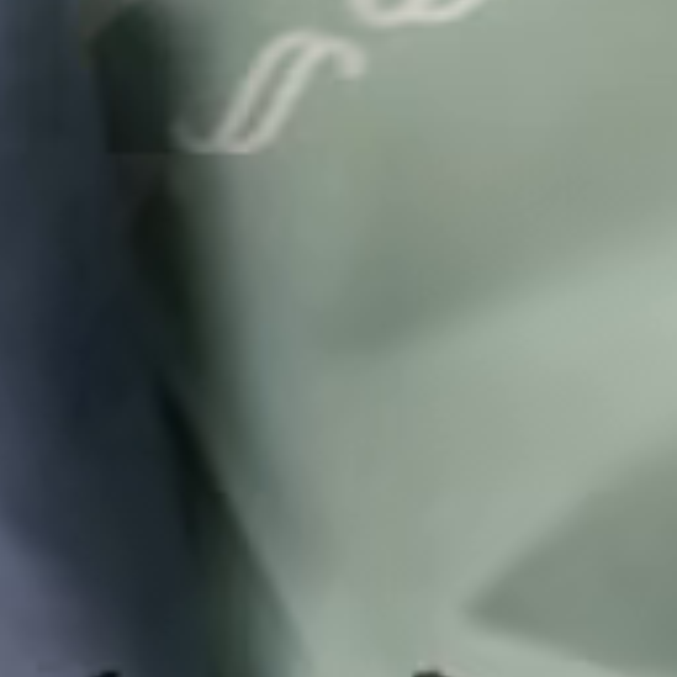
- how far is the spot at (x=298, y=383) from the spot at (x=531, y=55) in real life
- 62 millimeters
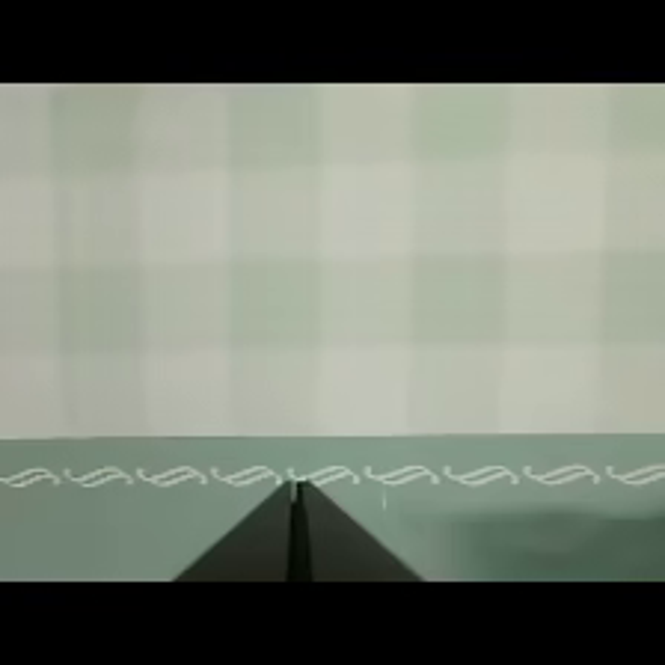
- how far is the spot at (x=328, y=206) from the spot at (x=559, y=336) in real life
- 121 millimeters
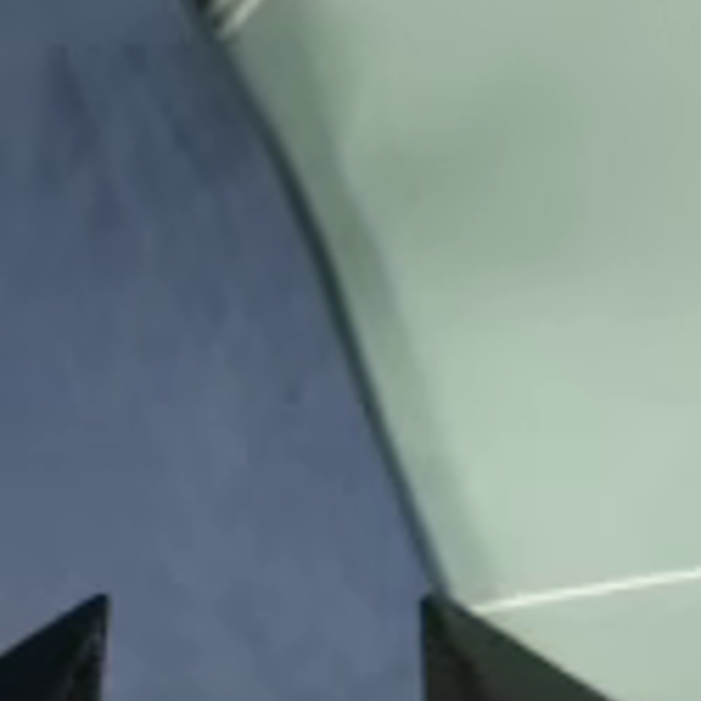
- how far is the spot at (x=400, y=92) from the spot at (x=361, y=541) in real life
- 89 millimeters
